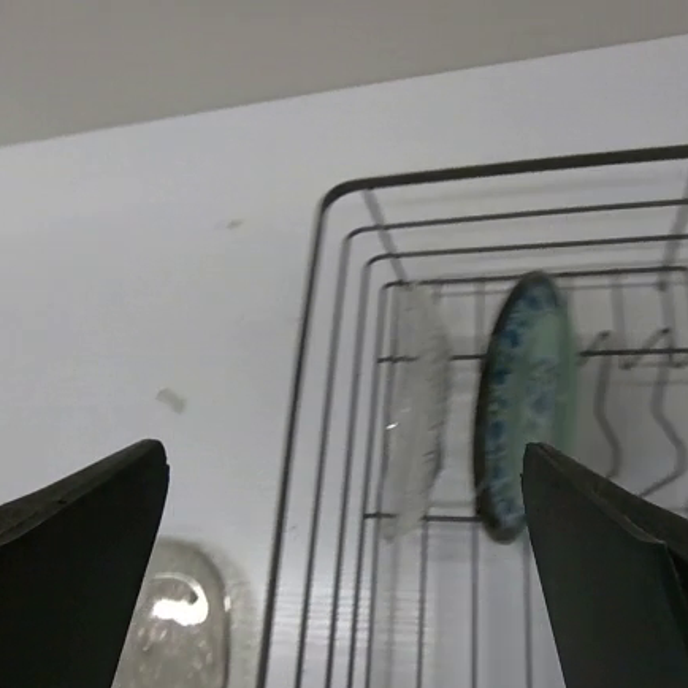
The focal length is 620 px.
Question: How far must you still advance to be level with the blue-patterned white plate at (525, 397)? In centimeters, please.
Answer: 13.8 centimeters

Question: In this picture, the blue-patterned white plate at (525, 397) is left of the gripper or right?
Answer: right

